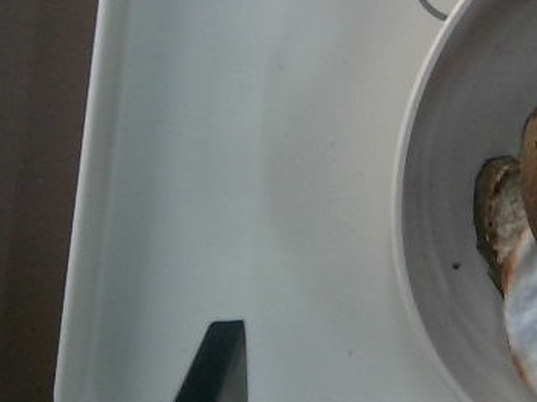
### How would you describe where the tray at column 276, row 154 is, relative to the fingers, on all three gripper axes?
38 millimetres to the left, 32 millimetres up, 62 millimetres forward

